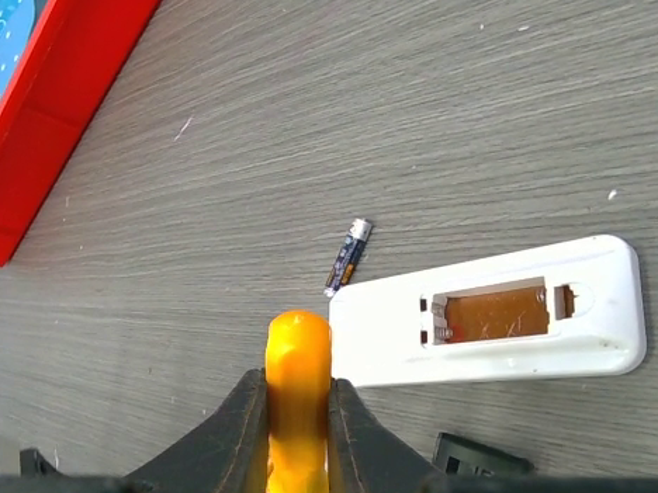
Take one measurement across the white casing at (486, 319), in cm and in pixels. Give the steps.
True size ≈ 4.8 cm
Endpoints: (483, 258), (490, 379)
Size in pixels = √((490 - 483)² + (379 - 258)²) = 121 px
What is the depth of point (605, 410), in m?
0.195
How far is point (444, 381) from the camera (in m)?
0.222
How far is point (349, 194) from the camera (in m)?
0.291
